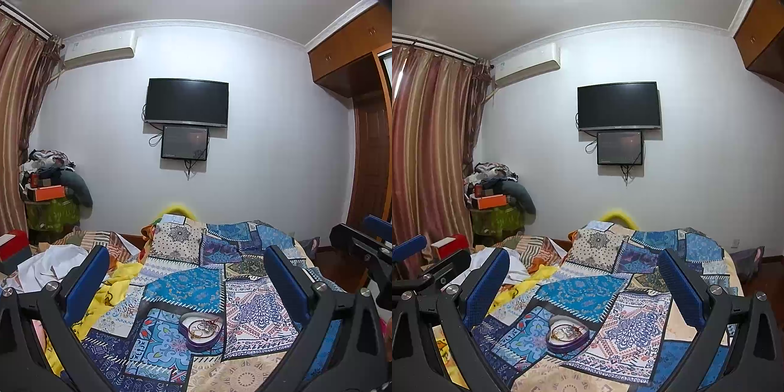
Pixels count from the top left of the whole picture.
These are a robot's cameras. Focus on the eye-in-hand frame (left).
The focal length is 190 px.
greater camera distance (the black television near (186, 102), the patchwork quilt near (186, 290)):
the black television
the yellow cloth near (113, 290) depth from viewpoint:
0.50 m
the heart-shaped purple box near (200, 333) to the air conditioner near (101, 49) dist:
2.18 m
